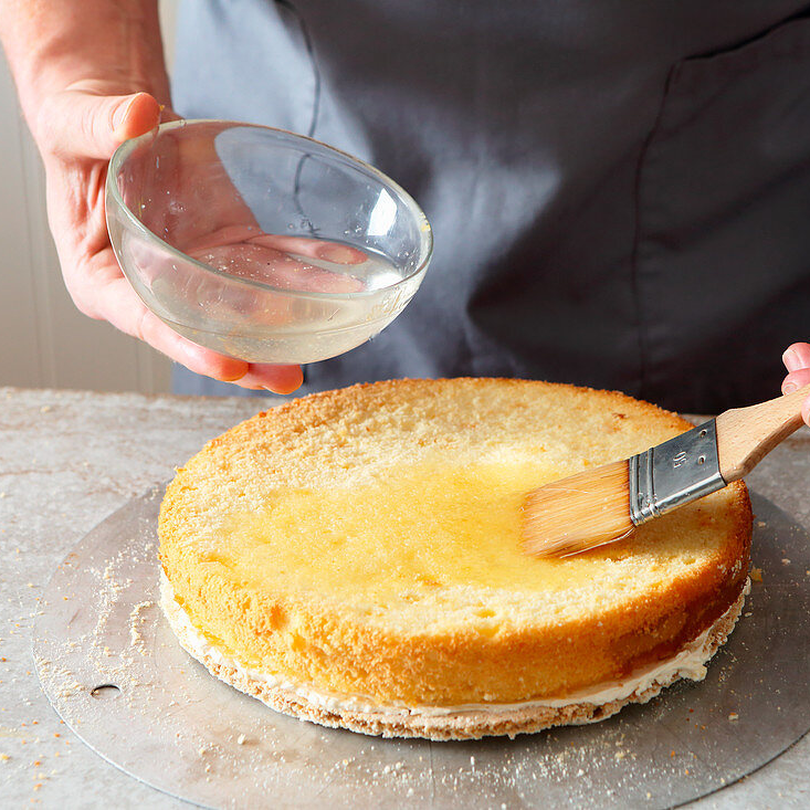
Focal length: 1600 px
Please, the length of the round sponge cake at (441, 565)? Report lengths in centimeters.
22.9 cm

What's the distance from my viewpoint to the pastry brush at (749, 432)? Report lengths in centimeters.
61.6 cm

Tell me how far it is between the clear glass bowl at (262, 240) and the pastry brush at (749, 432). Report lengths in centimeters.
23.1 cm

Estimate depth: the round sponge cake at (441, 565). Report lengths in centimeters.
62.6 cm

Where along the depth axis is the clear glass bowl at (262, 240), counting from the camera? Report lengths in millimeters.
698 mm

